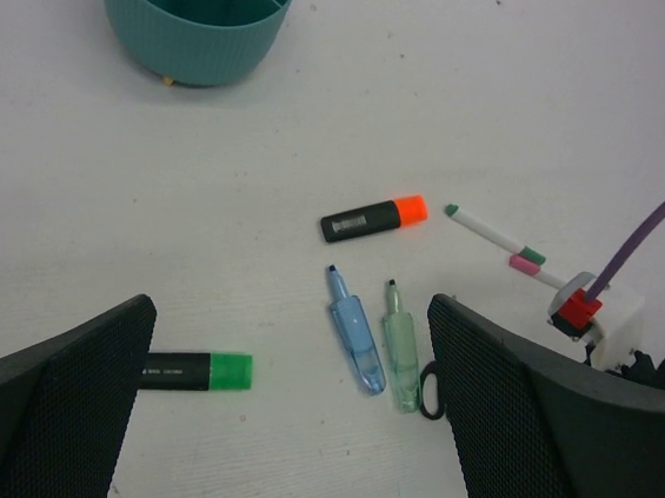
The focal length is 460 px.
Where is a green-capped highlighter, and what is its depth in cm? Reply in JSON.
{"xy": [399, 320], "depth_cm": 40.5}
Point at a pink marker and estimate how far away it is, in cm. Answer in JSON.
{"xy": [519, 264], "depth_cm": 47.4}
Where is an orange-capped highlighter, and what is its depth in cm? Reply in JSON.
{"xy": [357, 223], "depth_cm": 41.3}
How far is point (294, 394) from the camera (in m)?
0.369
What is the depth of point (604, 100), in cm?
59.9
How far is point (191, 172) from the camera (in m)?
0.388
